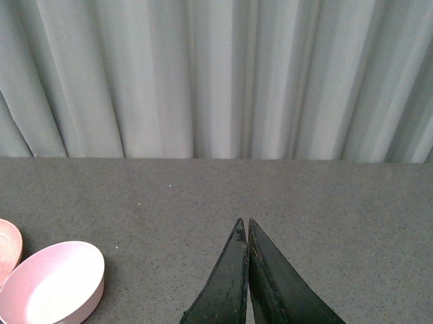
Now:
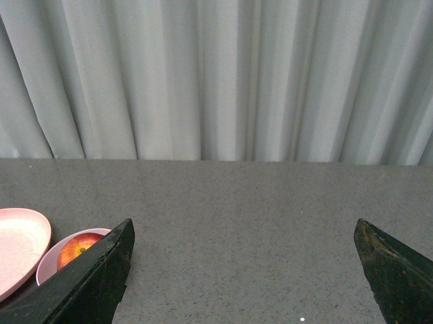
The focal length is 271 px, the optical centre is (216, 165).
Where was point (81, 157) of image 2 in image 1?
[63, 156]
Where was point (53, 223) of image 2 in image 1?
[28, 233]
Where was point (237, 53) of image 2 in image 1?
[232, 41]
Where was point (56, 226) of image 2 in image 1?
[31, 236]
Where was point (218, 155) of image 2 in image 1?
[211, 153]
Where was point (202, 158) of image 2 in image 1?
[195, 156]
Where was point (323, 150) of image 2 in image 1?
[324, 148]
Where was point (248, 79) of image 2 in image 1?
[244, 70]
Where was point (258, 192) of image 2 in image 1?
[255, 194]
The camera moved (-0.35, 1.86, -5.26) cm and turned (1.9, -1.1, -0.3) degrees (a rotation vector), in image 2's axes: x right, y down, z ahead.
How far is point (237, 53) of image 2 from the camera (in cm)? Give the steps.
In image 1: (232, 41)
Lens distortion: small
Without the rotation = (232, 41) rotated by (-1.9, 1.1, 0.3) degrees = (238, 52)
Shift in x = 238 - 237 = 1 px, too small to triangulate
Depth: about 58.5 cm
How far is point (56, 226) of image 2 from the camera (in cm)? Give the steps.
In image 1: (31, 236)
Lens distortion: small
Without the rotation = (31, 236) rotated by (-1.9, 1.1, 0.3) degrees = (36, 244)
Shift in x = 36 - 56 = -20 px
Pixels from centre = 36 - 216 = -180 px
Depth = (focal length * move right - pixels from centre * move ahead) / shift = (271 * (-0.35) - (-180) * (-5.26)) / (-20) = (-94.85 - 946.8) / (-20) = -1041.65 / (-20) = 52.1 cm
